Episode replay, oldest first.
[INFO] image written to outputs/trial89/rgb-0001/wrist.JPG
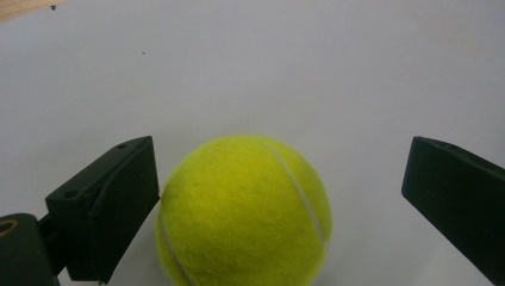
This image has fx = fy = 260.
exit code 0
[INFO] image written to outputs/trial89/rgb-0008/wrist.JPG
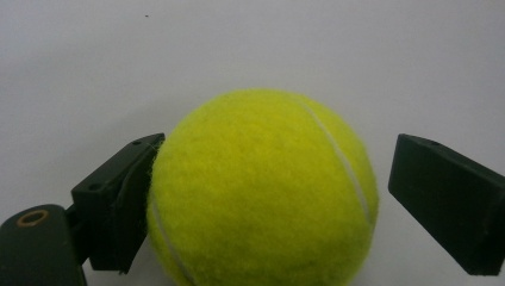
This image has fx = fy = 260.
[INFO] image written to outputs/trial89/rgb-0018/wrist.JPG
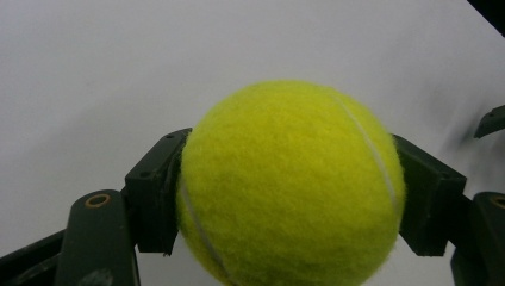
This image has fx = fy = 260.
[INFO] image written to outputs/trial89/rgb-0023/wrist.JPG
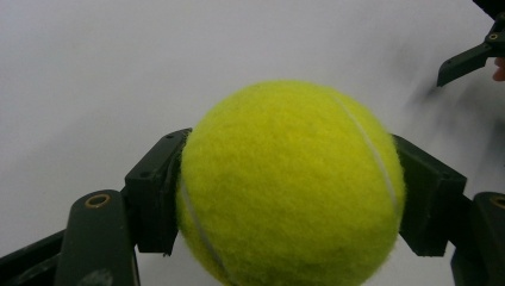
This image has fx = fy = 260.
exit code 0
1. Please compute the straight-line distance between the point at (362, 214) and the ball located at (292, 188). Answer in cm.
1.6 centimetres
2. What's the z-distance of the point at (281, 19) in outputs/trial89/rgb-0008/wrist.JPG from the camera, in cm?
15.3 centimetres
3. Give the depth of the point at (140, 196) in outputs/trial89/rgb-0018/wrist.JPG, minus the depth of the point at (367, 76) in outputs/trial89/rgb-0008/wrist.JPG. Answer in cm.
-8.1 centimetres
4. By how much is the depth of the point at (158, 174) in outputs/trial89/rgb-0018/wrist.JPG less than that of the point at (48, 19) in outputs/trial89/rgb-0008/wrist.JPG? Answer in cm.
5.3 centimetres
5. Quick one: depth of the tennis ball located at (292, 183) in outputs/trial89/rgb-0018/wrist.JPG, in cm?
5.2 centimetres
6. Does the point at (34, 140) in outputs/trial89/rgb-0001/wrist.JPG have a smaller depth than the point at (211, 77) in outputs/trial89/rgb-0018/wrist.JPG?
yes
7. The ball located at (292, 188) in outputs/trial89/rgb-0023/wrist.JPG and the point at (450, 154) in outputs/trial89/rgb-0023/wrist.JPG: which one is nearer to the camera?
the ball located at (292, 188) in outputs/trial89/rgb-0023/wrist.JPG
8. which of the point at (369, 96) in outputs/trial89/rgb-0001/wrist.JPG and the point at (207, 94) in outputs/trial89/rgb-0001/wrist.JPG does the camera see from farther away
the point at (369, 96) in outputs/trial89/rgb-0001/wrist.JPG
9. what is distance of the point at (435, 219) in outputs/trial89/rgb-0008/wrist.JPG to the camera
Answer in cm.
7.8 centimetres
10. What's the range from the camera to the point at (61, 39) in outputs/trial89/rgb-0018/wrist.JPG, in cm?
15.6 centimetres
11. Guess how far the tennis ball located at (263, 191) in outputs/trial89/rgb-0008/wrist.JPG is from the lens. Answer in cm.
5.3 centimetres
